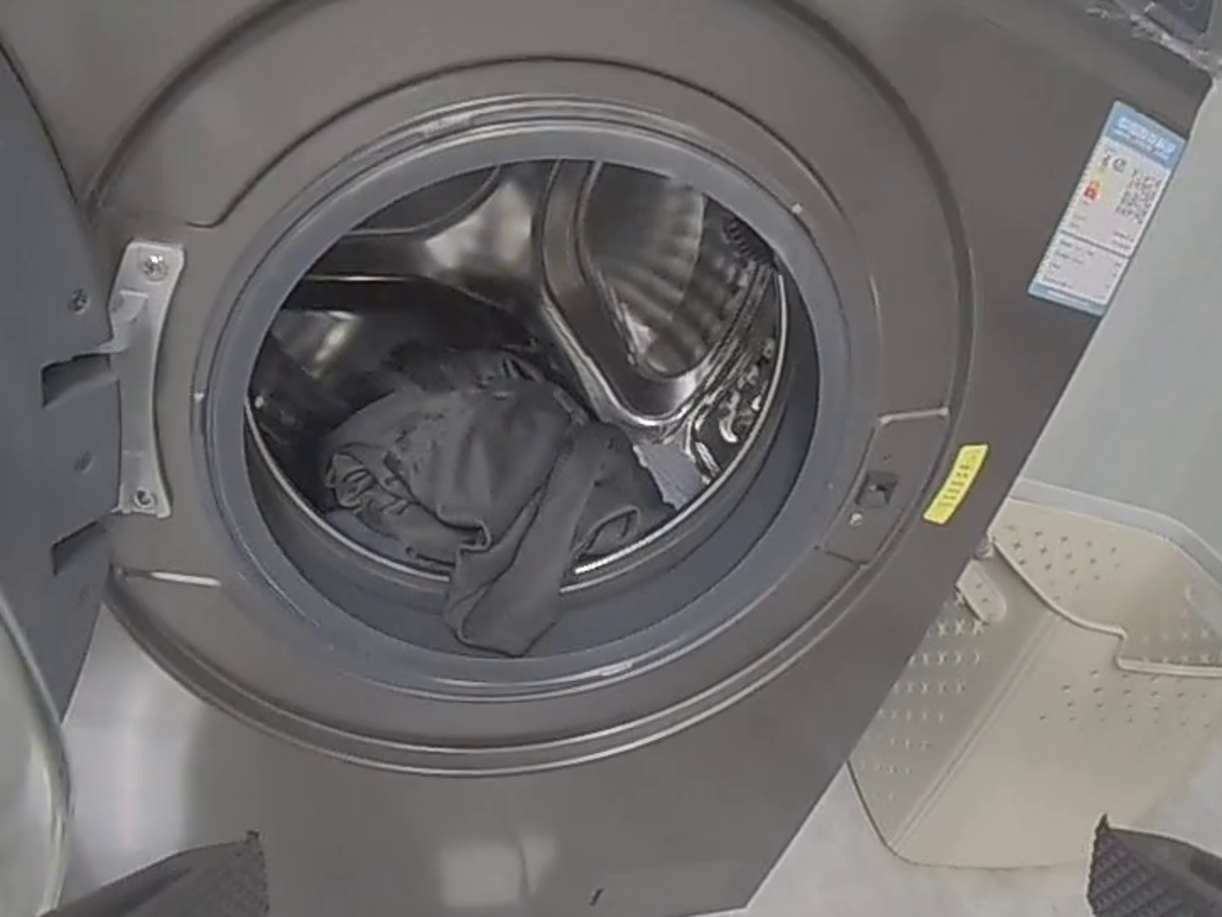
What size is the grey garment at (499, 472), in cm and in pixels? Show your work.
True size ≈ 13.9 cm
Opposite edges: (416, 555), (572, 401)
Size in the image = √((572 - 416)² + (555 - 401)²) = 219 px
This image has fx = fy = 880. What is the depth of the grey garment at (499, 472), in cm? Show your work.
Depth = focal length × true size / size in the image = 880 × 13.9 / 219 = 55.9 cm
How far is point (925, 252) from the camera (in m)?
0.419
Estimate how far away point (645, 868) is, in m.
0.617
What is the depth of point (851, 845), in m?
0.826
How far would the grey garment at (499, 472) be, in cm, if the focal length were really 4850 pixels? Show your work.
Depth = focal length × true size / size in the image = 4850 × 13.9 / 219 = 307.8 cm
